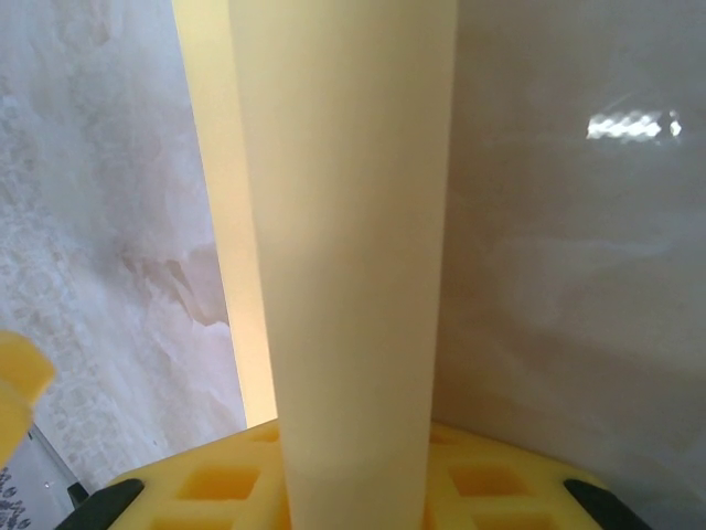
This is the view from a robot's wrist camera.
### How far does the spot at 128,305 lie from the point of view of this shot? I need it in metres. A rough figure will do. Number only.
0.17

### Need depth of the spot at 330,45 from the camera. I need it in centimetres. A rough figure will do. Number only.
4

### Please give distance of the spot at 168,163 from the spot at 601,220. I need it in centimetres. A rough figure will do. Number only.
11

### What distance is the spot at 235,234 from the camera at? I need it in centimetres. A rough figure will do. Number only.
10

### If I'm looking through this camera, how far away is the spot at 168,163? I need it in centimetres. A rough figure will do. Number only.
12

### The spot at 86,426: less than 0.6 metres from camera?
Yes.

